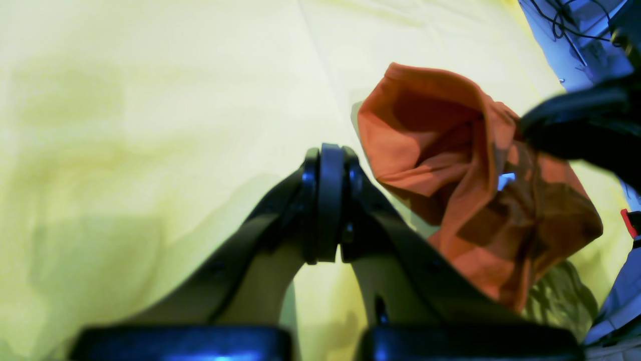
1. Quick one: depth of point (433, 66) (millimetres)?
305 mm
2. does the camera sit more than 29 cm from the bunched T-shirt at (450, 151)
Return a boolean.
False
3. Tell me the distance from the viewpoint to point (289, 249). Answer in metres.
0.089 m
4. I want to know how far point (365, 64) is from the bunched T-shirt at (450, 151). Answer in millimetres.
108 mm
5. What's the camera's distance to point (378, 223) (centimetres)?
7.7 cm
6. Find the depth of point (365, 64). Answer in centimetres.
24.6 cm
